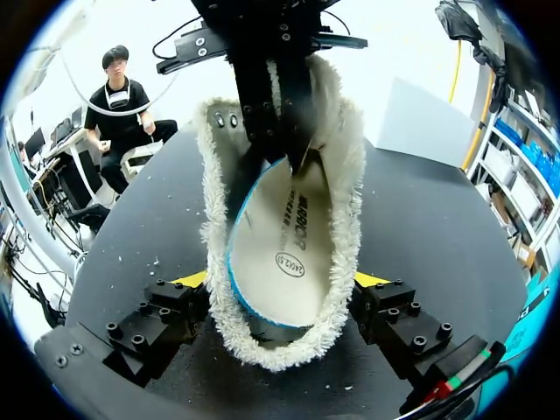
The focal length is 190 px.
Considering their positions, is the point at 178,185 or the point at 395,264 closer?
the point at 395,264

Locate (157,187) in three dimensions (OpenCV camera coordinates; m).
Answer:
(-0.147, -0.024, 0.185)

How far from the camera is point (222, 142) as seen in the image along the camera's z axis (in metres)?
0.100

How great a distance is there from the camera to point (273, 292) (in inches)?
3.06

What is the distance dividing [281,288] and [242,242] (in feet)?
0.091

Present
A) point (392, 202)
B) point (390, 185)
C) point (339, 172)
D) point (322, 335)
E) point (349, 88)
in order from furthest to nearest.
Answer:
1. point (349, 88)
2. point (390, 185)
3. point (392, 202)
4. point (339, 172)
5. point (322, 335)

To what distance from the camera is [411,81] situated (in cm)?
19.4

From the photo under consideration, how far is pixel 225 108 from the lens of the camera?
105mm

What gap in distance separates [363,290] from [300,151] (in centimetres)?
9.3

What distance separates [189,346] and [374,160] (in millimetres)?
311

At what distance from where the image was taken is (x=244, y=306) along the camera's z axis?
72 millimetres

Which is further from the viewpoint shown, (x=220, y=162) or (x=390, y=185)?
(x=390, y=185)

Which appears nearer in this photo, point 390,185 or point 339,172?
point 339,172

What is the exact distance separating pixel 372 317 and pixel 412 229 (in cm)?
13.9

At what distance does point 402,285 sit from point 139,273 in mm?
176

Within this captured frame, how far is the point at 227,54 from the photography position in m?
0.074

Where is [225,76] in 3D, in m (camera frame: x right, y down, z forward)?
(-0.434, -1.023, 1.124)

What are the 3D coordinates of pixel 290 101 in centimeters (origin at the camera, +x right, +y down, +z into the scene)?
(0.5, -6.4, 9.9)

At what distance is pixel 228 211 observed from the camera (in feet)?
0.295

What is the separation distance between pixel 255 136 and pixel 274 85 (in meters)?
0.036

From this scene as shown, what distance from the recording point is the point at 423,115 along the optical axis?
234 millimetres

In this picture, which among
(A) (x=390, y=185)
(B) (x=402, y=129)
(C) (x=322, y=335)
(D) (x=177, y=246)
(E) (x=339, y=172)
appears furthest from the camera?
(B) (x=402, y=129)

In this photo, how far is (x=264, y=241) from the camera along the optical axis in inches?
3.55
